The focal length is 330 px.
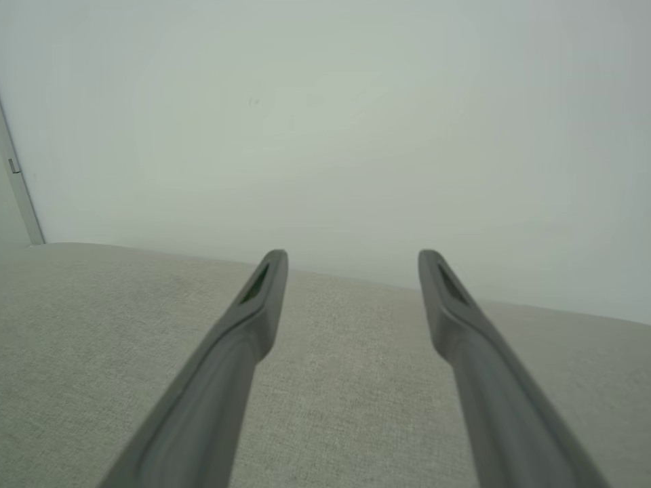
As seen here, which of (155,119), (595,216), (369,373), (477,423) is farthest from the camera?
(155,119)

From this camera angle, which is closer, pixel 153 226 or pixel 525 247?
pixel 525 247

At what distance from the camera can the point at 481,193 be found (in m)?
0.561

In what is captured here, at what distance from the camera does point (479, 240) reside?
1.939ft

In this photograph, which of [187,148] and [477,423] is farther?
[187,148]

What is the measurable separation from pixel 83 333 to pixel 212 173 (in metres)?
0.409

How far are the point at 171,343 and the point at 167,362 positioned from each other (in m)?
0.030

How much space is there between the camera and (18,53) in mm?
714

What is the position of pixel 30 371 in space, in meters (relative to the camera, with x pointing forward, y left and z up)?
(0.311, 0.273, -0.118)

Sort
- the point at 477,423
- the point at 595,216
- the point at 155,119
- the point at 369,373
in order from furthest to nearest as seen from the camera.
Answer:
1. the point at 155,119
2. the point at 595,216
3. the point at 369,373
4. the point at 477,423

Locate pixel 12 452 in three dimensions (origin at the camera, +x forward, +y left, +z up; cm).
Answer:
(24.1, 22.9, -15.3)

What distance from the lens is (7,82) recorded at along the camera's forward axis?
0.750m

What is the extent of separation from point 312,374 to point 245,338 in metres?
0.248

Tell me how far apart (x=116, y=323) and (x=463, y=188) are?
1.786 feet

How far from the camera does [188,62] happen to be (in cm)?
62.0

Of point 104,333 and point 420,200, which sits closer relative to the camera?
point 104,333

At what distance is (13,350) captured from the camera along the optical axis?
0.337 m

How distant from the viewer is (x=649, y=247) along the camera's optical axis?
1.692ft

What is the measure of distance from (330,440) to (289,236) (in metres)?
0.483

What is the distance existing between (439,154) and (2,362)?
62.0 cm

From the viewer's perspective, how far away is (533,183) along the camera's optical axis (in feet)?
1.747

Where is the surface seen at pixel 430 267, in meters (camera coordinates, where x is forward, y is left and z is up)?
(0.093, -0.030, -0.007)

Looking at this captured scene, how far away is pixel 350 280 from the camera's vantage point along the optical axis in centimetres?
50.5
